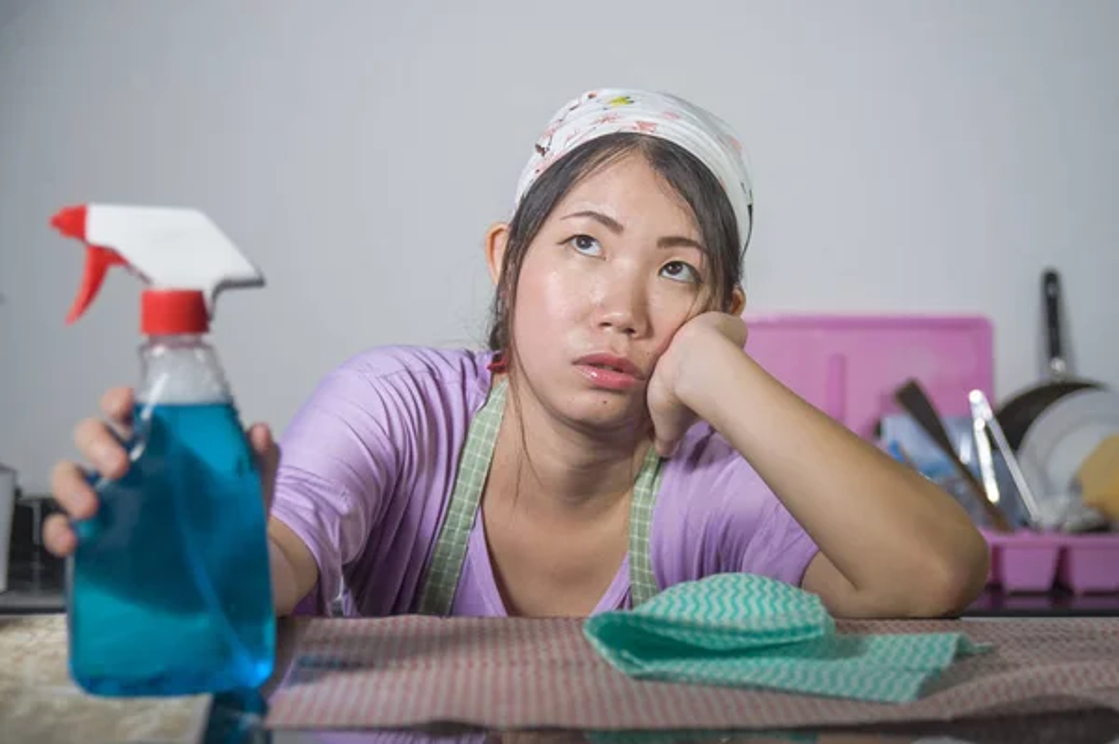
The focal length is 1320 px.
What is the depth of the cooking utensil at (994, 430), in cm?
205.7
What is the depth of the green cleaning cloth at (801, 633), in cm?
72.6
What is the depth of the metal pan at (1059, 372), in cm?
223.0
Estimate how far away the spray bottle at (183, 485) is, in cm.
63.1
